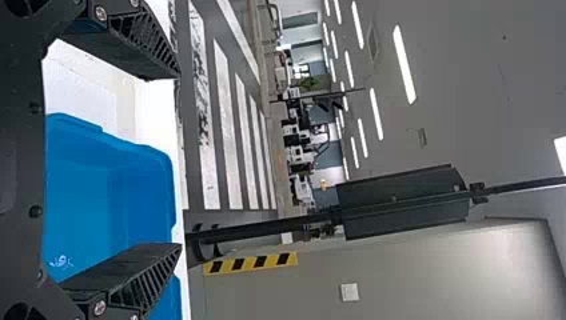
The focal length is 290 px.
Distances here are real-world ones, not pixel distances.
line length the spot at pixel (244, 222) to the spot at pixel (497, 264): 2.77 meters
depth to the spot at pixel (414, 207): 1.59 meters
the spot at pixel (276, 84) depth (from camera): 7.06 meters
